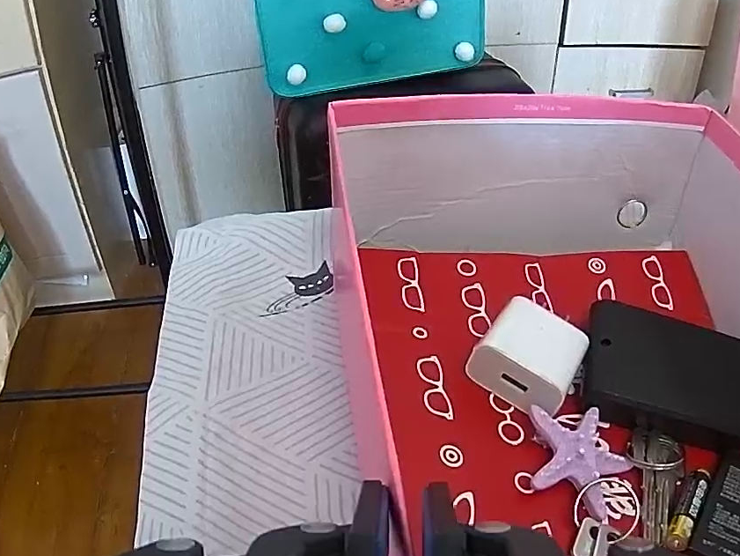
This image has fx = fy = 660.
In order to be centred horizontally, the white charger would have to be shifted to the left.
The purple starfish at column 572, row 455 reaches the white charger at column 527, row 356 after moving, by the camera's directions, 17 millimetres left, 40 millimetres up and 12 millimetres forward.
To place the black case at column 671, row 374 at the white charger, the robot would have to move it horizontally to the left in the image.
